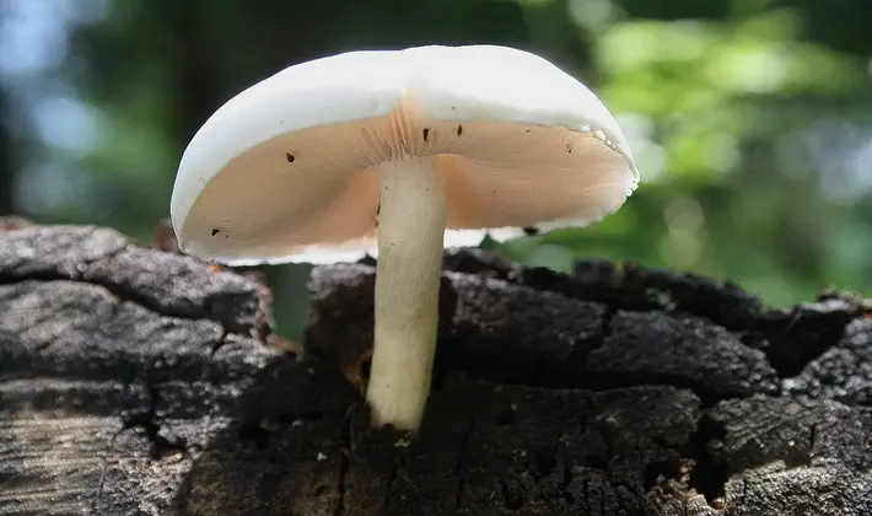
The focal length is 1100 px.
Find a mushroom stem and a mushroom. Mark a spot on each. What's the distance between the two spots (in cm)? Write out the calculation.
Mushroom stem: pixel (405, 291), depth ≈ 19.4 cm
Mushroom: pixel (399, 178), depth ≈ 19.2 cm
Gap in the image plane ≈ 2.0 cm
Depth gap = 19.4 - 19.2 = 0.2 cm
Distance = √(gap in the image plane² + depth gap²) = √(2.0² + 0.2²) = 2.0 cm
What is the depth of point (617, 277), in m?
0.218
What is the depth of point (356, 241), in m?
0.231
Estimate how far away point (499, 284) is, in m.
0.217
